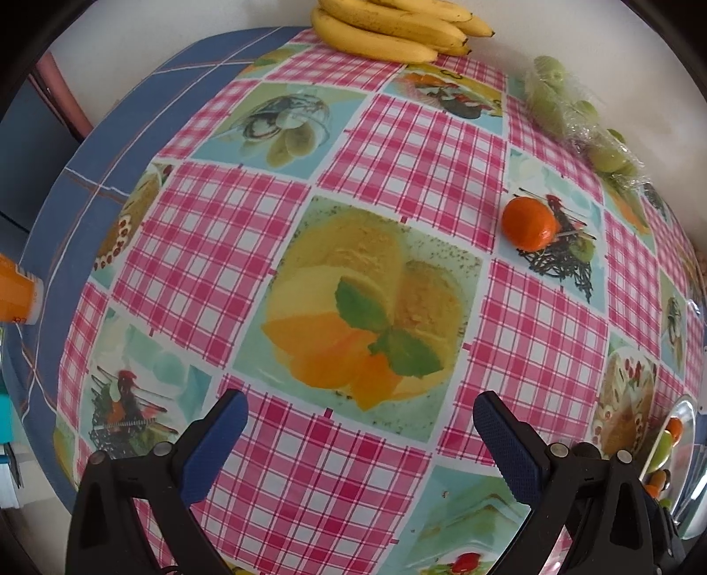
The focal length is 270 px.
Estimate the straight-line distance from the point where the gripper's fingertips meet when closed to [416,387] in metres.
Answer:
0.03

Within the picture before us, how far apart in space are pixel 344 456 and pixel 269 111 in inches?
10.30

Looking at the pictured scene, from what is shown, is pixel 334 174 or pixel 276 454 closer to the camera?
pixel 276 454

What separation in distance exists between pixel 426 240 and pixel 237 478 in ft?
0.58

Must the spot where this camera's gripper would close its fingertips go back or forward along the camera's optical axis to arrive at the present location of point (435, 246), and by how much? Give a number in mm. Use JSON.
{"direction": "forward", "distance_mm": 24}

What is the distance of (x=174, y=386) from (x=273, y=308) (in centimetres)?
7.9

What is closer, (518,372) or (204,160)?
(518,372)

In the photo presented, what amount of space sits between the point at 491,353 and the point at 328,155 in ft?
0.55

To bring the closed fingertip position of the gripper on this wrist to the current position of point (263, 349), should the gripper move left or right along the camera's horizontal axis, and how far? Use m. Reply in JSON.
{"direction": "left", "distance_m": 0.051}

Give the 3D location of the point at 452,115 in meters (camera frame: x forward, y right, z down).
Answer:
(0.182, 0.083, -0.172)

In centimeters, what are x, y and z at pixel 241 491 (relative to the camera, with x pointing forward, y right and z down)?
(11.9, -6.7, 10.2)

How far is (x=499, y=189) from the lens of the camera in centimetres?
16.7

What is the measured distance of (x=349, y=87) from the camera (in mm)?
186

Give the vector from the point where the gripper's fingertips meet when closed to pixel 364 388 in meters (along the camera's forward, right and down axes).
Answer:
(0.006, 0.004, 0.005)

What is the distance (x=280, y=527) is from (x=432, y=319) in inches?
5.89

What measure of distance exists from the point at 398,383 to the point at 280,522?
107 millimetres

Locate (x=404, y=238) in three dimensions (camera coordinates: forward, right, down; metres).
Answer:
(0.154, 0.027, -0.043)

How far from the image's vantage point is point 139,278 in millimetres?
144

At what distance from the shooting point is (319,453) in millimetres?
128

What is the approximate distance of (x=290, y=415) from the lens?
0.13 metres

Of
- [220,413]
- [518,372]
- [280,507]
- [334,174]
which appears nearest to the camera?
[220,413]

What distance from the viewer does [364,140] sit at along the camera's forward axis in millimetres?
171

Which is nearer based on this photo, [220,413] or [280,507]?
[220,413]

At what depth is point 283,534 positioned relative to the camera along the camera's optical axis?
113 mm

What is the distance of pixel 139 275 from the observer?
0.14 m

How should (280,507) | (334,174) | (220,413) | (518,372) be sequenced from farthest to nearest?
1. (334,174)
2. (518,372)
3. (280,507)
4. (220,413)

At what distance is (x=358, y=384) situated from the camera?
0.14 meters
